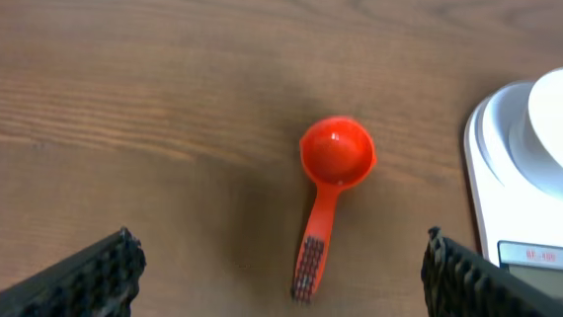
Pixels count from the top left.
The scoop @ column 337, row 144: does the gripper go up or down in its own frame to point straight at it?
down
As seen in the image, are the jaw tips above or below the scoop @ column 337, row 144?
below
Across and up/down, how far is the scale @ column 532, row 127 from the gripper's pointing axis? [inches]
right by 7.1 and down by 0.9
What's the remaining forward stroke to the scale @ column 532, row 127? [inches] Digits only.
5.6
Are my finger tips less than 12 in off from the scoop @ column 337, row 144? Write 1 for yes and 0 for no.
1
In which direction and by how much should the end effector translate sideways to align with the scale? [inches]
right by 7.1
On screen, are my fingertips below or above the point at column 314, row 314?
above
